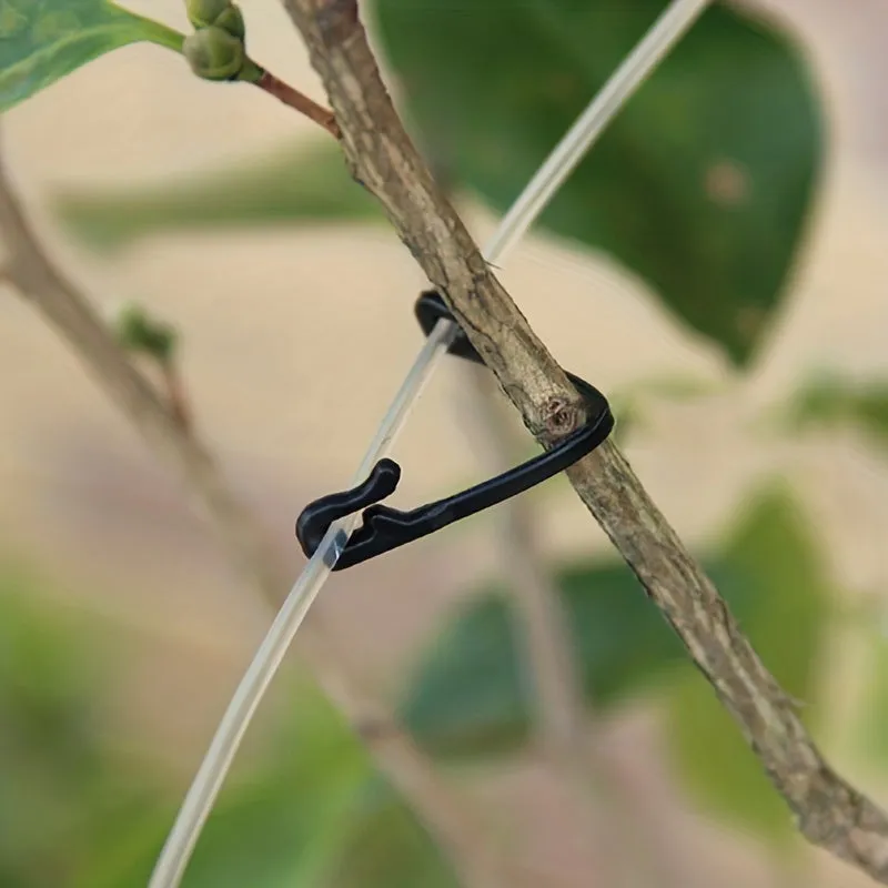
the leaf stem at (x=299, y=102) camera distance	14 cm
the black plastic clip at (x=450, y=508) vs the green leaf at (x=783, y=653) nearer camera	the black plastic clip
width across the green leaf at (x=783, y=653)	2 cm
the black plastic clip at (x=450, y=508) width across	2 cm
the green leaf at (x=783, y=653) long side	6 cm
